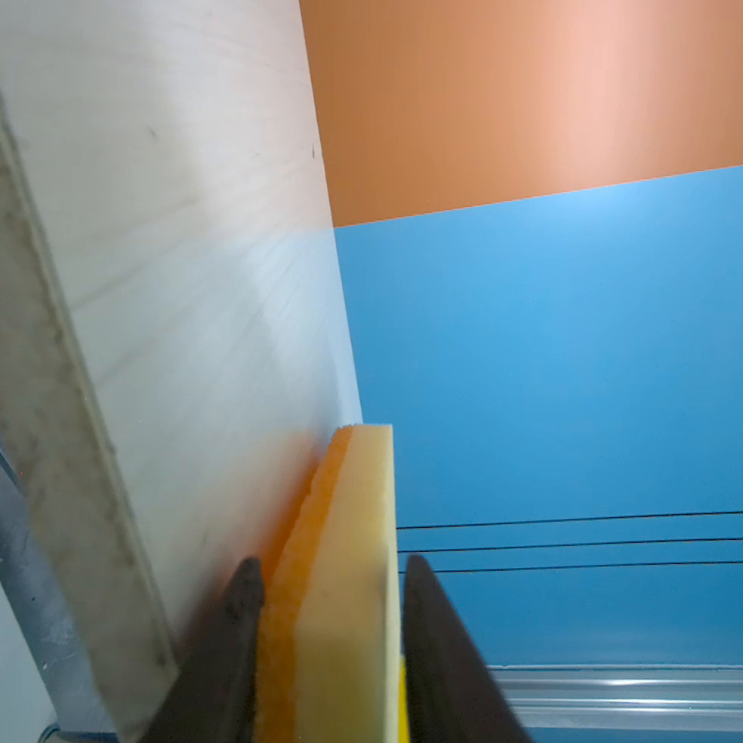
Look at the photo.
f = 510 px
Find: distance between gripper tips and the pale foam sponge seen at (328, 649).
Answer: 21mm
